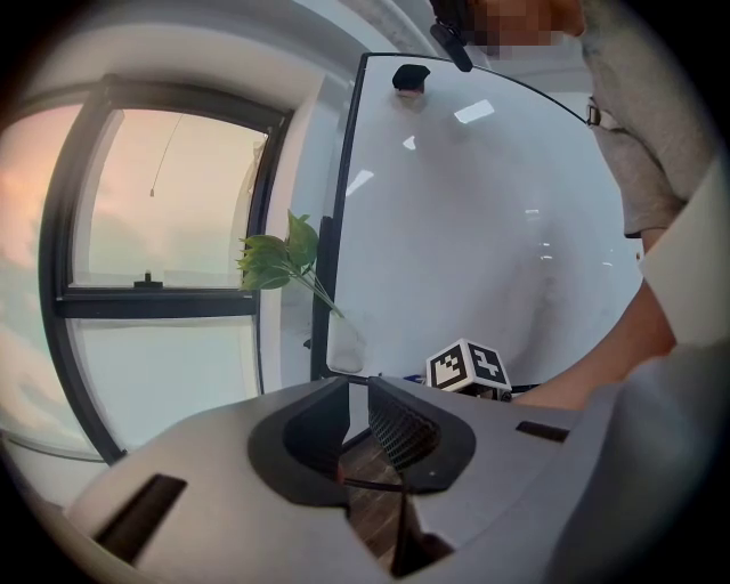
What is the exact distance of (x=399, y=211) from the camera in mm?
300

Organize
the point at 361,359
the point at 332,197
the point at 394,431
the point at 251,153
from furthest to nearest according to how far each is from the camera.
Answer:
the point at 251,153 → the point at 332,197 → the point at 361,359 → the point at 394,431

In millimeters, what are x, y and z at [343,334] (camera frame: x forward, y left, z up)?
(270, 32, -68)

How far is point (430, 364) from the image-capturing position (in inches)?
9.01

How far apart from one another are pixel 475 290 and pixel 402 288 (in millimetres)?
143

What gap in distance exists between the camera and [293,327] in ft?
1.49

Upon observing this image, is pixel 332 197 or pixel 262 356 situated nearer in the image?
pixel 332 197

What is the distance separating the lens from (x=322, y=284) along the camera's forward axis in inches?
12.62

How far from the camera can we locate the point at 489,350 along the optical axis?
200mm

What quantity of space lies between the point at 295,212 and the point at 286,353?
39.5cm

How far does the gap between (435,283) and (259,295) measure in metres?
0.65

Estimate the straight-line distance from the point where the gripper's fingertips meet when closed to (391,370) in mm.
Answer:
255

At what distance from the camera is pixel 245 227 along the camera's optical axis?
2.053ft

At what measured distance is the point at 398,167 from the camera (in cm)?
29.0

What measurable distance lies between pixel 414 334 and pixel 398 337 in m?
0.03

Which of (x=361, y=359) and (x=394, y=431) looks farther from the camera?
(x=361, y=359)

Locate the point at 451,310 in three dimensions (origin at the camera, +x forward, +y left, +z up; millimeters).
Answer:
(307, -166, -35)

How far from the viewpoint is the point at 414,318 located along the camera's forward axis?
1.044 feet

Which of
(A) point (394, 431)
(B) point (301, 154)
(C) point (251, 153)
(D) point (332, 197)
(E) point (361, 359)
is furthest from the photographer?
(C) point (251, 153)

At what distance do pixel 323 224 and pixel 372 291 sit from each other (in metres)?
0.16

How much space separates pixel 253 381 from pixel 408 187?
3.224ft

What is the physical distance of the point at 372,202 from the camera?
1.000ft

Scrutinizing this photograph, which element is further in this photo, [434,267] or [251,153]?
[251,153]

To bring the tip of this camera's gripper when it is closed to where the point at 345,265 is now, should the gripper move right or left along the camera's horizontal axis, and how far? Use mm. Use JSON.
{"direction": "left", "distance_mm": 44}

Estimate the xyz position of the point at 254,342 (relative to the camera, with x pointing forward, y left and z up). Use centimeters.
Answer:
(66.6, 47.8, -22.0)

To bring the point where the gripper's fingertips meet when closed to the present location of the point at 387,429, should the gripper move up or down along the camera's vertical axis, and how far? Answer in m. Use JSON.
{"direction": "down", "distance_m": 0.026}

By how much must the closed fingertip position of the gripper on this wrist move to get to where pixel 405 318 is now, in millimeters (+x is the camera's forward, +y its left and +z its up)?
(211, -71, 4)
